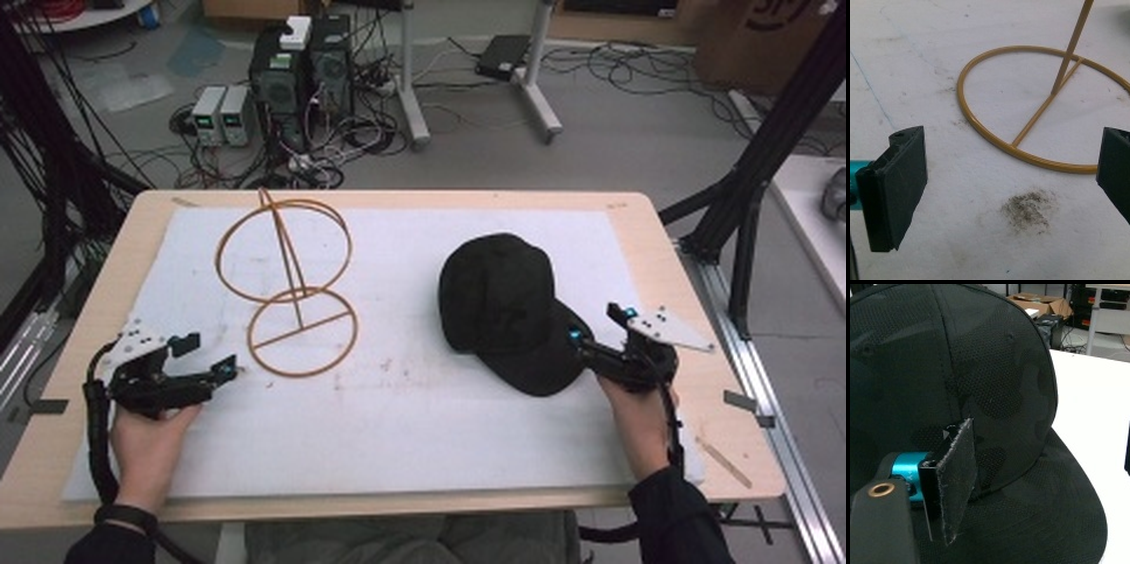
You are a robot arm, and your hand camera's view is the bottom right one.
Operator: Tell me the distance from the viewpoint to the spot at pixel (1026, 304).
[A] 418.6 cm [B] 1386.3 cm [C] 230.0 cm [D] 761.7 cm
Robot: [C]
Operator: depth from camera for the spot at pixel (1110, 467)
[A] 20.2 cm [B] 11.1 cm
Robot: [A]
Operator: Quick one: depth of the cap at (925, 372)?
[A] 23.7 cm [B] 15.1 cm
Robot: [B]
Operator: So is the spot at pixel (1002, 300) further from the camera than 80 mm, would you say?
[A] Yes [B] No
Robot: [A]
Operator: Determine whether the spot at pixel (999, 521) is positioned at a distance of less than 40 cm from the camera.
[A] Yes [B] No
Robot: [A]
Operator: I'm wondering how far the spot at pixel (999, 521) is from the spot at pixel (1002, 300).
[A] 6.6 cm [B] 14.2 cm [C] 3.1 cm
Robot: [B]
